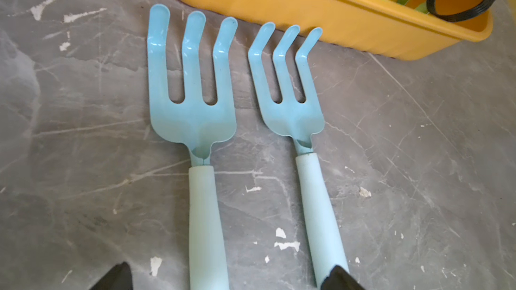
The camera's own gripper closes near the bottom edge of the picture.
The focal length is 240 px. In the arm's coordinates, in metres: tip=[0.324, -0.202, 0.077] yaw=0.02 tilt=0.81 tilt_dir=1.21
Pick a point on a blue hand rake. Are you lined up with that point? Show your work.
Blue hand rake: pixel (192, 122)
Spot straight below the gripper: (190, 255)
Offset right in the picture ≈ -0.001 m
Offset up in the picture ≈ 0.083 m
Picture right, in the arm's axes = (cos(yaw), sin(yaw)) = (cos(0.02), sin(0.02)) = (1.000, 0.020)
Picture up, in the arm's axes = (-sin(yaw), cos(yaw)) = (-0.020, 1.000)
Move = offset right × picture right + offset up × picture up = -0.001 × (1.000, 0.020) + 0.083 × (-0.020, 1.000) = (-0.003, 0.083) m
Goal = tip + move = (0.324, -0.202) + (-0.003, 0.083) = (0.321, -0.119) m
Distance to move = √((-0.003)² + 0.083²) = 0.083 m
Lined up (within 0.02 m)? 0.083 ≥ 0.02, so no
